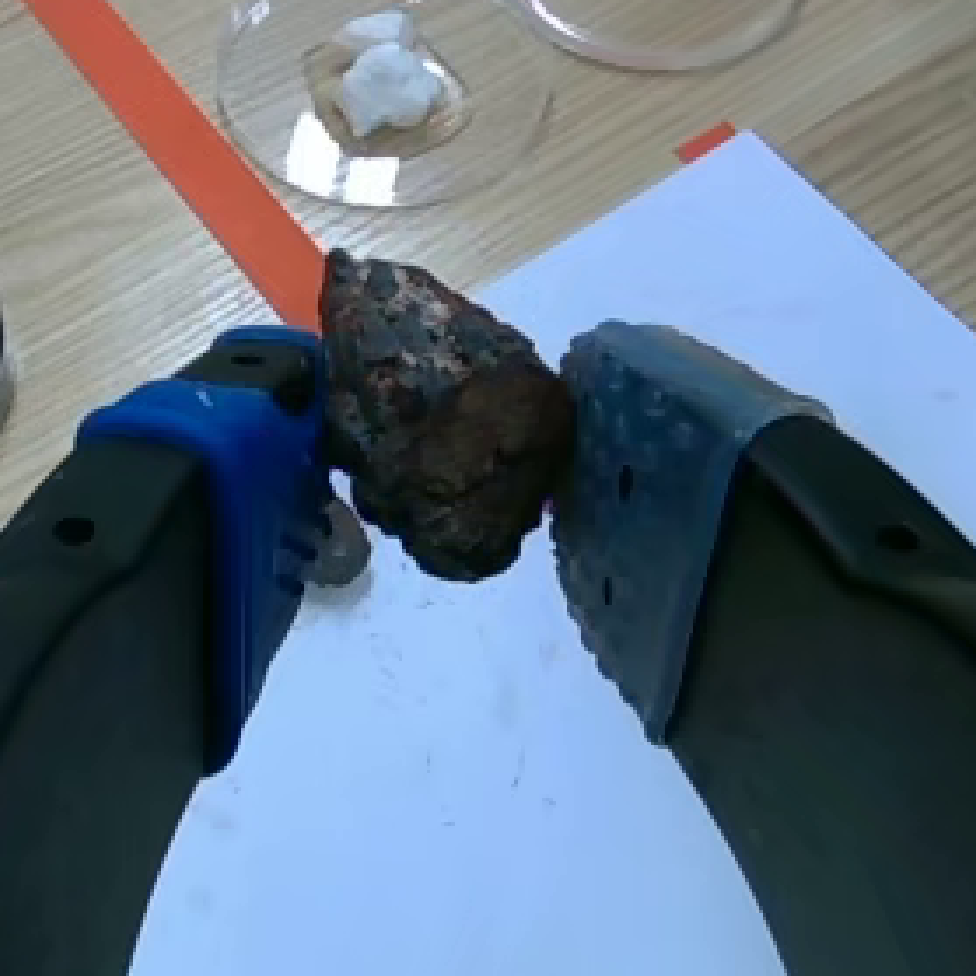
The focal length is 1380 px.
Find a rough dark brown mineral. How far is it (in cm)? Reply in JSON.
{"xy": [439, 414], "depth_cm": 13.5}
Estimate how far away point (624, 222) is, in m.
0.356
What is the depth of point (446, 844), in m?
0.276
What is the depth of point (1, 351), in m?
0.331
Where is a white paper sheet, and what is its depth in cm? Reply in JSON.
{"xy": [596, 911], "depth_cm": 27.0}
